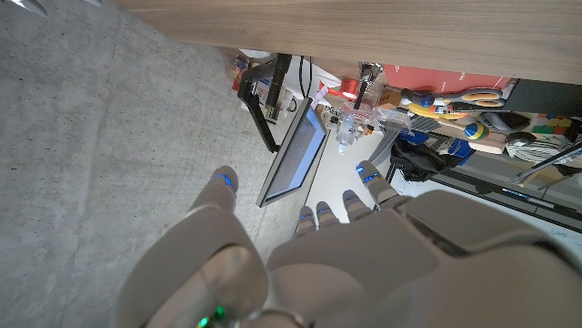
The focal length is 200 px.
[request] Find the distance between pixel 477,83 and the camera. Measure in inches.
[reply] ~16.6 in.
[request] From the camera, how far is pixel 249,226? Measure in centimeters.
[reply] ~171.1 cm.
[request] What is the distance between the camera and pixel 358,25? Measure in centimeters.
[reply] ~33.5 cm.
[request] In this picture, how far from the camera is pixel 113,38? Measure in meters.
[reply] ~0.681 m.
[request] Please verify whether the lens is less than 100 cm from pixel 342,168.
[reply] No.
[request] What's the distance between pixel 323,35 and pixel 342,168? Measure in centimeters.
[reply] ~195.6 cm.
